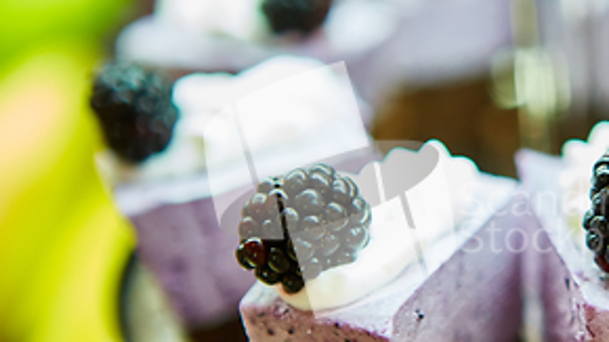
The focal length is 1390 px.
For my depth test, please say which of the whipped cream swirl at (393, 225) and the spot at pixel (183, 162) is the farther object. the spot at pixel (183, 162)
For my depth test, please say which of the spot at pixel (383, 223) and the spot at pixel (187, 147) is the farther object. the spot at pixel (187, 147)
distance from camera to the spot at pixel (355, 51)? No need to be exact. 32 cm
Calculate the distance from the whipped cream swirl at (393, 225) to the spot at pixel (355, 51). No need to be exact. 10 cm
